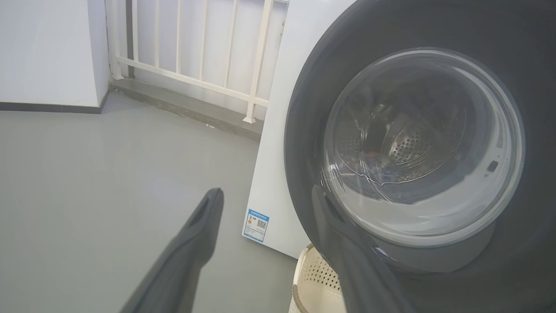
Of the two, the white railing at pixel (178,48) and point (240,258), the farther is the white railing at pixel (178,48).
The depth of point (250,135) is 1.452 m.
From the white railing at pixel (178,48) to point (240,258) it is 1.353 m.
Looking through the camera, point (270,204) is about 0.634 m away.
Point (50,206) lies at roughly 0.654 m from the camera.
